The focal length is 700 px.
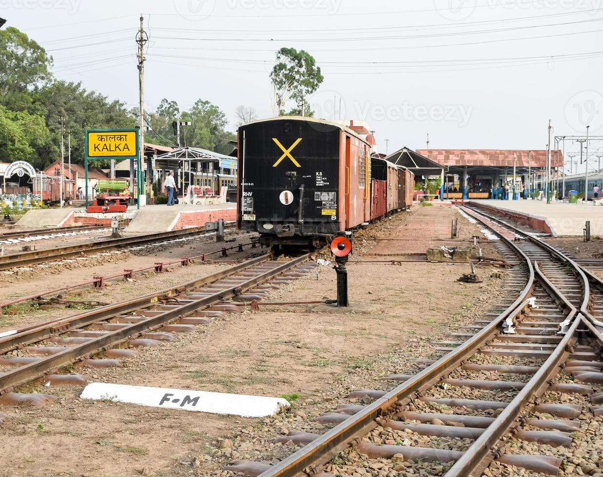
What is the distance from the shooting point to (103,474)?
14.3 ft

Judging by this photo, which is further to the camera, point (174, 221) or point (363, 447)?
point (174, 221)

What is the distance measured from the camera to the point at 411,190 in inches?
2068

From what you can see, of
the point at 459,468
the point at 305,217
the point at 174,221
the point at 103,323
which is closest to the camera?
the point at 459,468

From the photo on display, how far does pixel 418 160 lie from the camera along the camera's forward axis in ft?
219

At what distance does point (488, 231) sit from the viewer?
95.9 feet

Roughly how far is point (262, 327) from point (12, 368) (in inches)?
130

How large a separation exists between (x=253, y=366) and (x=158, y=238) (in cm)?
1557

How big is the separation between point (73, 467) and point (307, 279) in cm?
948

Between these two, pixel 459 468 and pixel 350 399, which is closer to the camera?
pixel 459 468

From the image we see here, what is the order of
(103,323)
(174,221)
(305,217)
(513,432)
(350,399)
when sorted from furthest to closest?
1. (174,221)
2. (305,217)
3. (103,323)
4. (350,399)
5. (513,432)

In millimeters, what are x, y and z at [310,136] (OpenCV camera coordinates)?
(214, -2343, 16034)

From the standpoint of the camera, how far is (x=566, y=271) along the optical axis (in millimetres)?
15103

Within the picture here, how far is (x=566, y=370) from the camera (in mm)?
6918

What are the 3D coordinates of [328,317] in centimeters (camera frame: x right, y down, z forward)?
(39, 113, 997)

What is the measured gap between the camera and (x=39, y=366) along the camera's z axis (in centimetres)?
652

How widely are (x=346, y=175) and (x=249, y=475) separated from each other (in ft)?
41.7

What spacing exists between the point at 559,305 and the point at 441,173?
63.6m

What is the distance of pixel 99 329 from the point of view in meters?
8.67

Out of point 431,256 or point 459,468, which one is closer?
point 459,468

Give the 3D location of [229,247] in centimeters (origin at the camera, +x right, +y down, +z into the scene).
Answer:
(-204, 25, 1980)

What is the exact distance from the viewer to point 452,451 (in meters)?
4.61

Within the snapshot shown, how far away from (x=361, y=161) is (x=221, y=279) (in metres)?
7.34
